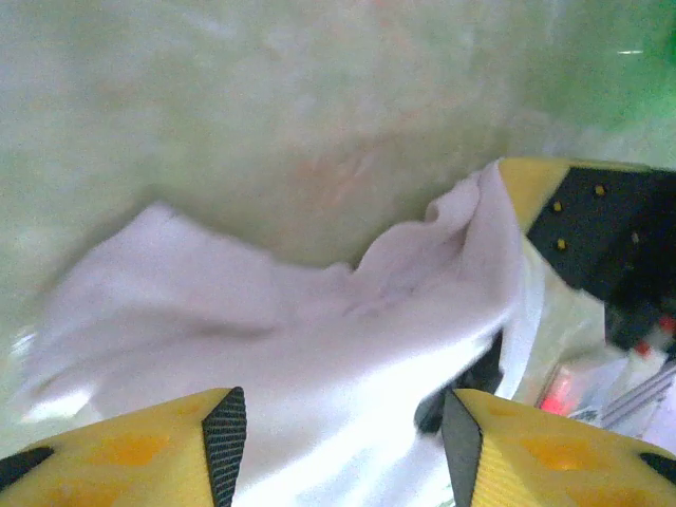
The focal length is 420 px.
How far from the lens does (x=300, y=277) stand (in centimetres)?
18.8

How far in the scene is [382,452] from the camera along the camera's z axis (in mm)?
212

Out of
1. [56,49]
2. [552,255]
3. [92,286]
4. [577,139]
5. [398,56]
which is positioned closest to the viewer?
[56,49]

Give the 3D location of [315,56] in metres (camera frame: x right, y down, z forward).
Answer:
(-0.008, -0.072, 0.150)

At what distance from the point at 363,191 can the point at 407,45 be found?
62 millimetres

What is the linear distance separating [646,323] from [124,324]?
196mm

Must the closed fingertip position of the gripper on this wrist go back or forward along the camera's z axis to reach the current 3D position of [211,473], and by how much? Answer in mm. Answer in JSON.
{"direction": "back", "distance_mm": 23}

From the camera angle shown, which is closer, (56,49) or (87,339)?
(56,49)

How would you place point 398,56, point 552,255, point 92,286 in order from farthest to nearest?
point 552,255 > point 398,56 > point 92,286

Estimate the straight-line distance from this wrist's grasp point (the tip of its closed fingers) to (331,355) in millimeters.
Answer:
71

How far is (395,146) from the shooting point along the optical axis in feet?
0.61

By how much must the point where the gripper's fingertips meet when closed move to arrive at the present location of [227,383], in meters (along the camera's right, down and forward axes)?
(-0.041, 0.017, 0.053)

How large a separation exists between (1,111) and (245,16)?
0.08m

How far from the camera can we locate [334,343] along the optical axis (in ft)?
0.55

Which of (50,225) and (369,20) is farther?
(369,20)

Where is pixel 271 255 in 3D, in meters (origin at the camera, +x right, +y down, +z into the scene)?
(-0.028, 0.001, 0.176)

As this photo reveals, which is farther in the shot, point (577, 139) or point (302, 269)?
point (577, 139)

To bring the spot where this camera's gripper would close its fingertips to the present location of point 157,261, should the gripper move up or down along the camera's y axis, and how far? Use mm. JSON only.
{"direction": "up", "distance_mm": 27}

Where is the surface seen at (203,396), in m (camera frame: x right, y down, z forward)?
(-0.027, 0.029, 0.084)

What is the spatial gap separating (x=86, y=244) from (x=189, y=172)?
0.04 m

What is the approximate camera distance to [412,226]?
205 millimetres

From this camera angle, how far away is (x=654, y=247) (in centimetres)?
16.7

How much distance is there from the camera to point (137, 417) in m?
0.07

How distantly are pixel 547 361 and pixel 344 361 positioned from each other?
0.28 metres

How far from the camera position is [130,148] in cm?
13.3

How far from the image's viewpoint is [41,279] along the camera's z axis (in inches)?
5.35

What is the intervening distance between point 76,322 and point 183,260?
0.135 feet
